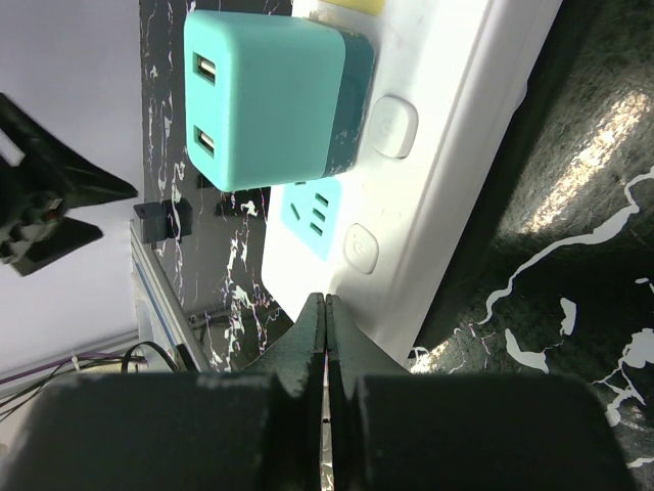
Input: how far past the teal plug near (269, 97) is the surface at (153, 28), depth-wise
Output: about 0.236m
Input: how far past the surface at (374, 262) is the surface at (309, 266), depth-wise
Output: about 0.031m
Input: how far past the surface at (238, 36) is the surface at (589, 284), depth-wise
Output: about 0.024m
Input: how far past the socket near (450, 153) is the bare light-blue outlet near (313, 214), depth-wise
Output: about 0.048m
